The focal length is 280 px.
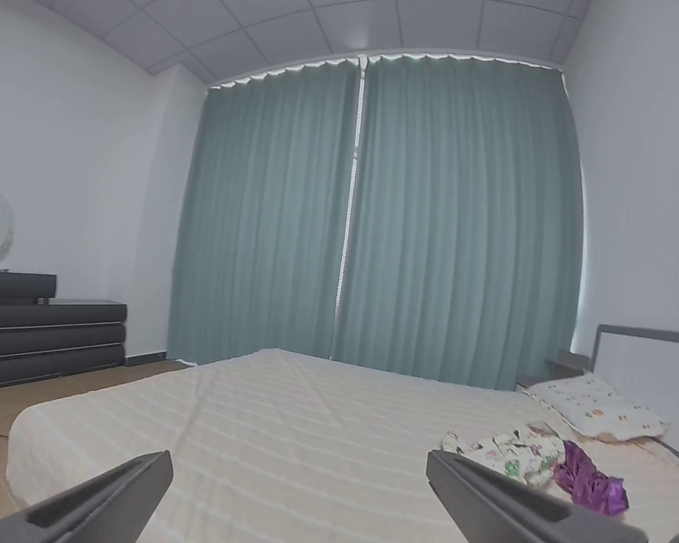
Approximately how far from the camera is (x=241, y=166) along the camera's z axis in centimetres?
235.5

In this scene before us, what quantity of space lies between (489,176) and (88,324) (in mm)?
3110

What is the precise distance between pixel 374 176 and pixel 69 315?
2.43 metres

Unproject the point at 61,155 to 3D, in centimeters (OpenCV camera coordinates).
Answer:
(-205.4, -101.7, 147.0)

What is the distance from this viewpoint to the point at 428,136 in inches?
79.40

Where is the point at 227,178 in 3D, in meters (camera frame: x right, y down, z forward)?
(-0.982, -0.866, 2.377)

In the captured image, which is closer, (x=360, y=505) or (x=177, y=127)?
(x=360, y=505)

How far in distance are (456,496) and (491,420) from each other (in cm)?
113.3

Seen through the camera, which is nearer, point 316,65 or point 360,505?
point 360,505

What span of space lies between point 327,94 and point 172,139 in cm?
145.5

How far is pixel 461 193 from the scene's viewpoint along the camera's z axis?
6.287 feet

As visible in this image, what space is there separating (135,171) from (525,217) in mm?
3116

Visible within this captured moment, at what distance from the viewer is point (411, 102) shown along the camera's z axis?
2080 mm

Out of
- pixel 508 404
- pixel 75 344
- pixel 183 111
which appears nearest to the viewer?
pixel 508 404

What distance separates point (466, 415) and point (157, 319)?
254.9 centimetres

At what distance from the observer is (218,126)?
2.49 metres

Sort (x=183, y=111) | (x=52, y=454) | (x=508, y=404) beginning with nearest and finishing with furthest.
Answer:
(x=52, y=454), (x=508, y=404), (x=183, y=111)

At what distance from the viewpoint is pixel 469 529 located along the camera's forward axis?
5.7 cm

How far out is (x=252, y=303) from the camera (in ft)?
7.11

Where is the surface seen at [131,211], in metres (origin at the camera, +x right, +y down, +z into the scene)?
(-1.759, -0.590, 2.021)

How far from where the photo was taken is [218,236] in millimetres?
2319

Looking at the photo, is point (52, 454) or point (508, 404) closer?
point (52, 454)

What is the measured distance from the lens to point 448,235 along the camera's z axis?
1907mm
